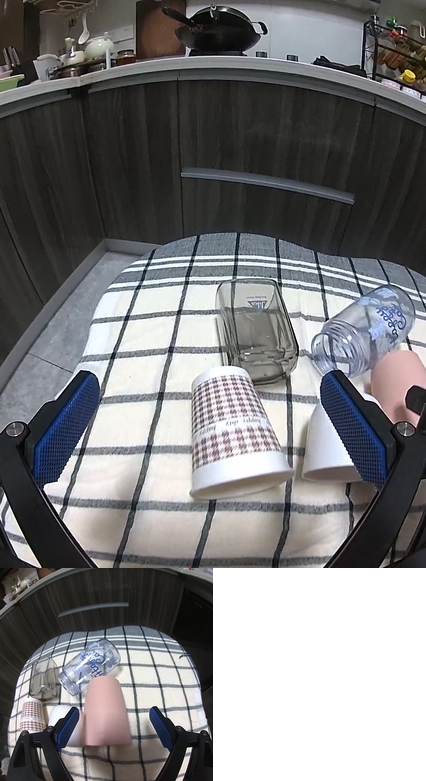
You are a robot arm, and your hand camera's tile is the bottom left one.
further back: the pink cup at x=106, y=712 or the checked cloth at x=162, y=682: The checked cloth.
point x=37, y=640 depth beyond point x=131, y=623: 15.3 cm.
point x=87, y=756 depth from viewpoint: 14.2 cm.
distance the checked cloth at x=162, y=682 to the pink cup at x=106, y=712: 14.8 cm.
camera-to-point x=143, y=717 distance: 17.0 cm.
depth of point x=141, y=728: 15.9 cm.
